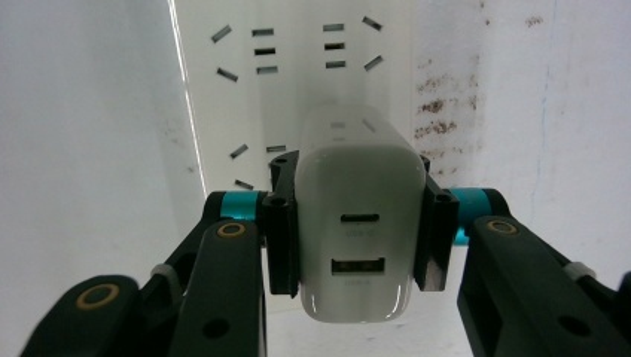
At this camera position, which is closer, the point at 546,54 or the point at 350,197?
the point at 350,197

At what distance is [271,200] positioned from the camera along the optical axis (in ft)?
0.270

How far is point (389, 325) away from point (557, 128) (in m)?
0.143

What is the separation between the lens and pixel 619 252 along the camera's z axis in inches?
7.75

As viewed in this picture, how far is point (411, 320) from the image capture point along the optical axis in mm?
193

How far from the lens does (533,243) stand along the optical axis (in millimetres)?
68

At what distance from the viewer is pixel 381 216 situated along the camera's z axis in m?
0.082

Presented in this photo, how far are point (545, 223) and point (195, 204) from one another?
0.633 ft

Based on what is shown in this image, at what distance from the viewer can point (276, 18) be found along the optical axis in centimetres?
11.2

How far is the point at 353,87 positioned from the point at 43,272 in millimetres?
173

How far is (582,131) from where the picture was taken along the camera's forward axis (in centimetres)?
17.0

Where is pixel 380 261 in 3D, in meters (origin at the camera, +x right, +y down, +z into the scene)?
(0.018, 0.023, 0.088)

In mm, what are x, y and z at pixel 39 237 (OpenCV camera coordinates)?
(-131, 28, 153)

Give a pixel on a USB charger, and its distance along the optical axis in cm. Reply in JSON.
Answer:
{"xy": [357, 223], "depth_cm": 8.3}

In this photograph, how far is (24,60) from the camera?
132mm

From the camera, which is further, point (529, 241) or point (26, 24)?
point (26, 24)

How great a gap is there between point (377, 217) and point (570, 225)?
17.0 cm

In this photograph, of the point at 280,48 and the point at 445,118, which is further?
the point at 445,118
